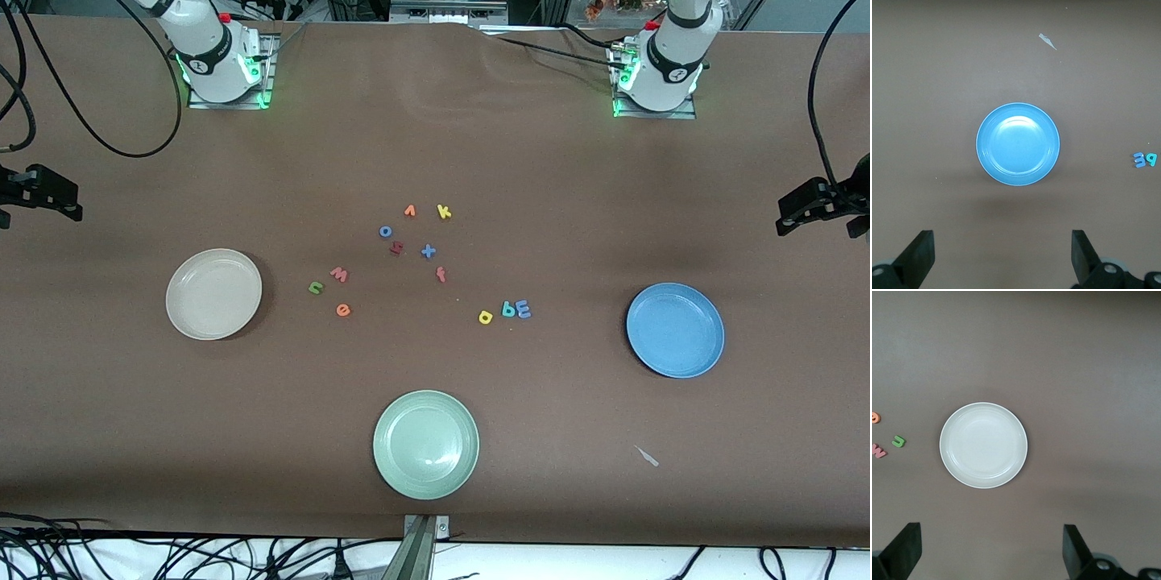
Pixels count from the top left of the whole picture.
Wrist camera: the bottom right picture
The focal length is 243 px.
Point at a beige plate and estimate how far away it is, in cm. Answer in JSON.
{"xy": [982, 445], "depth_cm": 56.6}
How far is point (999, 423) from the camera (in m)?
0.554
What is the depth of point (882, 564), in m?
0.111
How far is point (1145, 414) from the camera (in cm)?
55.5
